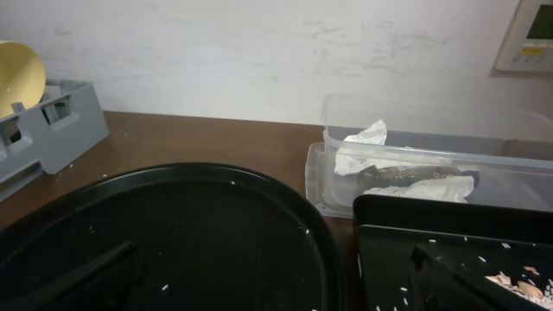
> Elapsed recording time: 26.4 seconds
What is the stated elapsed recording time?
26.4 seconds
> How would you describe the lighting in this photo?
Fairly even indoor lighting
> Which one is closer to the lens, the plain whitish wall seen at (260, 52) or the surface at (375, 266), in this image? Format: JSON
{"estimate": "surface at (375, 266)"}
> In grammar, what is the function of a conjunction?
A conjunction joins words, phrases or clauses together.
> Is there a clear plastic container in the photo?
Yes, a clear plastic container is visible on the right side.
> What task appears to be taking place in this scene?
Possibly handling or sorting small items
